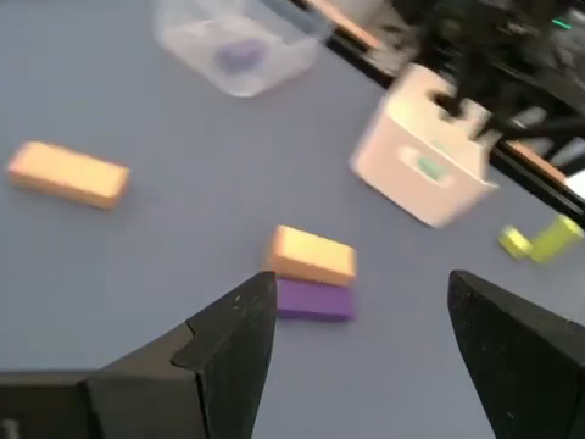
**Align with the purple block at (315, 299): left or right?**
left

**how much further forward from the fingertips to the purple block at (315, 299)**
15.0 centimetres

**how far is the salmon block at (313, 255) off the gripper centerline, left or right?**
1.8 centimetres left

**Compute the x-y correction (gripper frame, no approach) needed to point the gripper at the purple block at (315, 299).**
1.7 centimetres left and 9.2 centimetres down

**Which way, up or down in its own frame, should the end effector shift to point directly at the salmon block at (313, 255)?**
down

